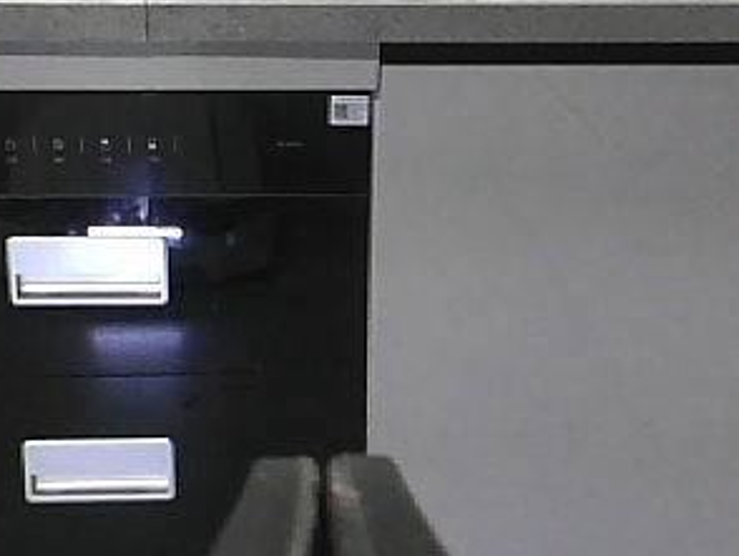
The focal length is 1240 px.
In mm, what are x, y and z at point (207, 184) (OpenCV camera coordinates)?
(-160, -92, 1227)

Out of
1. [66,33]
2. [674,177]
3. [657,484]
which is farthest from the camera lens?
[657,484]

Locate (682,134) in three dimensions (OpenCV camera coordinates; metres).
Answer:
(0.309, -0.142, 1.244)

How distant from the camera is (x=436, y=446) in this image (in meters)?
1.356

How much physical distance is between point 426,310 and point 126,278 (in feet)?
1.016

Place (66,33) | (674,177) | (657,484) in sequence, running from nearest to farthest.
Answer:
(66,33) → (674,177) → (657,484)

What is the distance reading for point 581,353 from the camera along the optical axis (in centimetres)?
133.1

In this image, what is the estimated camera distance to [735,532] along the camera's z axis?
1437 mm

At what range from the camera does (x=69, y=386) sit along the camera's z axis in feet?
4.269

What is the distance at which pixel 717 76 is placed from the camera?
4.010 ft

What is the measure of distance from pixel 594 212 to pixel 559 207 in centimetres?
3.7

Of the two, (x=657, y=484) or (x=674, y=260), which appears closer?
(x=674, y=260)

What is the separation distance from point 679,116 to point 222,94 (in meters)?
0.449

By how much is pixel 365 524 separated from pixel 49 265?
1.188m

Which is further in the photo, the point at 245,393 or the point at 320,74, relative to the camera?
the point at 245,393

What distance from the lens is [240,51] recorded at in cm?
117.9

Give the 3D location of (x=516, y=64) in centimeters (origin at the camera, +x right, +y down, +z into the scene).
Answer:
(14.1, -20.5, 119.2)

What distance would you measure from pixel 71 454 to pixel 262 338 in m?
0.245

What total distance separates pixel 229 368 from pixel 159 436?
126 millimetres

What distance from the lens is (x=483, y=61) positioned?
118.8 centimetres

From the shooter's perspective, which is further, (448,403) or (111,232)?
(448,403)

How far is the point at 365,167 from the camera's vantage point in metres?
1.234

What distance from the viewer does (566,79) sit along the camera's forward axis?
120.4 cm
